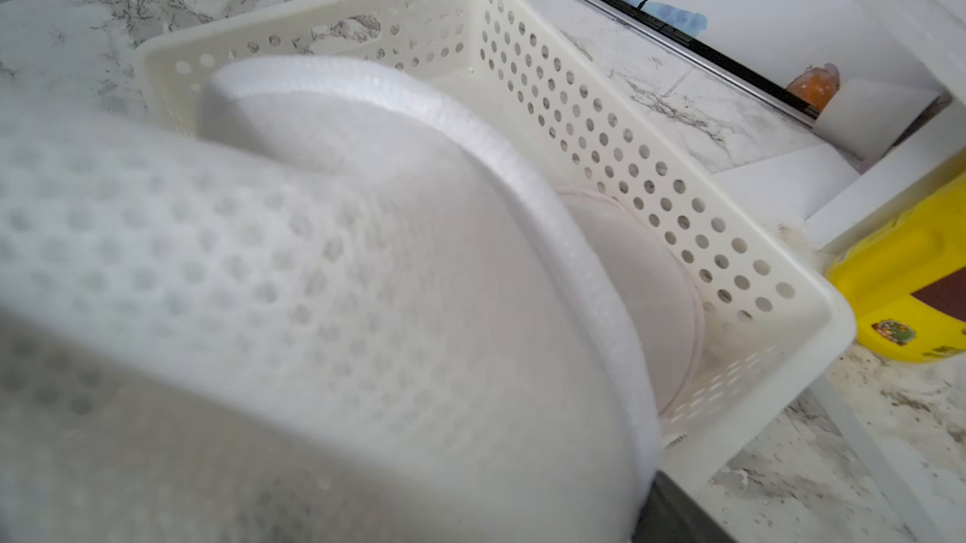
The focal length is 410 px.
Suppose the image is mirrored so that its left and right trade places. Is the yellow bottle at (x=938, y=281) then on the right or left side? left
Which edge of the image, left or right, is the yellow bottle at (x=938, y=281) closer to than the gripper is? right
